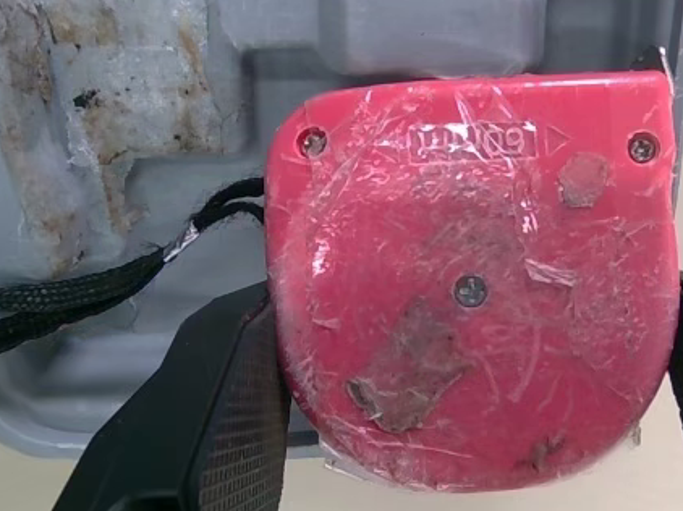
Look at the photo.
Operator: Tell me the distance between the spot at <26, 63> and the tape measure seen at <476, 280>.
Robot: Measured point to point, the spot at <26, 63> and the tape measure seen at <476, 280> are 7.8 cm apart.
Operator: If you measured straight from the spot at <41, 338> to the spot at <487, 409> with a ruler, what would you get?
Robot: The Euclidean distance from the spot at <41, 338> to the spot at <487, 409> measures 7.9 cm.
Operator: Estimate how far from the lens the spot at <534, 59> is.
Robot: From the lens, the spot at <534, 59> is about 10.0 cm away.
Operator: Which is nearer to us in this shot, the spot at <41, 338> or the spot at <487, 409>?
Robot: Measured from the camera, the closer of the spot at <41, 338> and the spot at <487, 409> is the spot at <487, 409>.
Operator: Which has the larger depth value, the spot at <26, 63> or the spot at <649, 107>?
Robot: Between the spot at <649, 107> and the spot at <26, 63>, the one that lies farther from the camera is the spot at <26, 63>.
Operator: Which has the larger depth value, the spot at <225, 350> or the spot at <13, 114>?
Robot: Of the two, the spot at <225, 350> and the spot at <13, 114>, the farther is the spot at <13, 114>.
